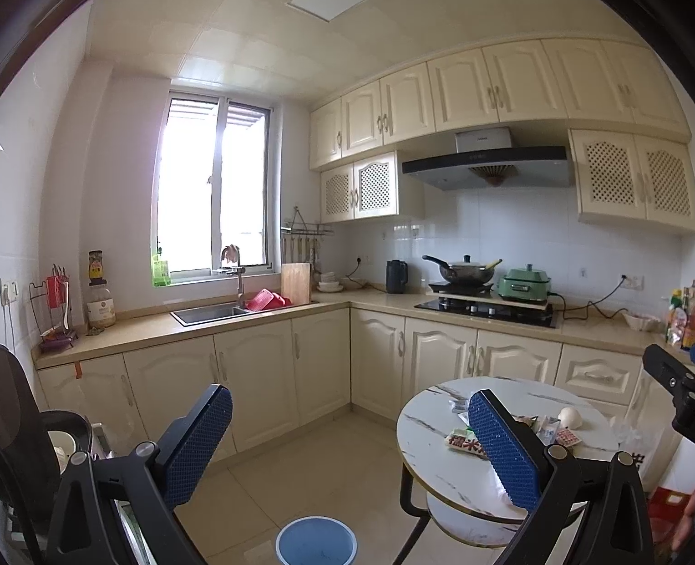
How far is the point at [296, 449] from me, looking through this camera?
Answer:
Roughly 1.39 m from the viewpoint.
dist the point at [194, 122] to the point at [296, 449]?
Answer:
It comes to 2.22 m.
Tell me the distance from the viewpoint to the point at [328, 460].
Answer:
I'd say 1.29 m.
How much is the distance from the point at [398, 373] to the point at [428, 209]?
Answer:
It's about 1.13 m.
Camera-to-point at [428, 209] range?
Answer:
The camera is 1.92 m from the point at [428, 209].
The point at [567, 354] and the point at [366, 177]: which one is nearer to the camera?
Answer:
I'd say the point at [567, 354].
